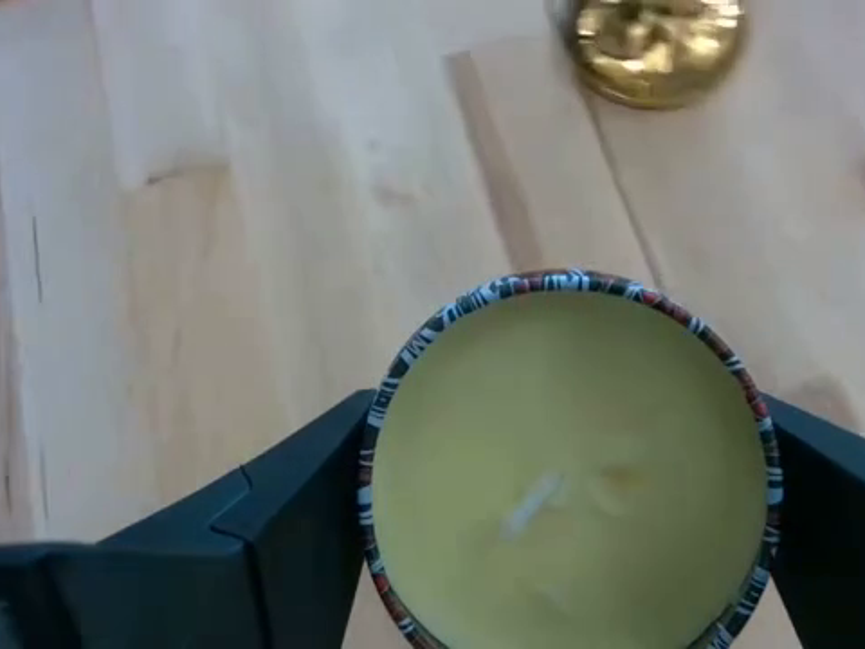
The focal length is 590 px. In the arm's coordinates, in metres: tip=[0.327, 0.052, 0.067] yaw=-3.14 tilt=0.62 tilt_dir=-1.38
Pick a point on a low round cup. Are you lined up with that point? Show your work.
Low round cup: at (566, 460)
Going straight down, the gripper lands at: (567, 419)
Offset right in the image ≈ 0.001 m
Offset up in the image ≈ -0.008 m
Image right, in the arm's axes = (cos(yaw), sin(yaw)) = (cos(-3.14), sin(-3.14)) = (-1.000, -0.002)
Image up, in the arm's axes = (-sin(yaw), cos(yaw)) = (0.002, -1.000)
Move = offset right × image right + offset up × image up = 0.001 × (-1.000, -0.002) + (-0.008) × (0.002, -1.000) = (-0.001, 0.008) m
New position = tip + move = (0.327, 0.052) + (-0.001, 0.008) = (0.326, 0.060) m
Distance to move = √((-0.001)² + 0.008²) = 0.008 m
Lined up (within 0.02 m)? 0.008 < 0.02, so yes
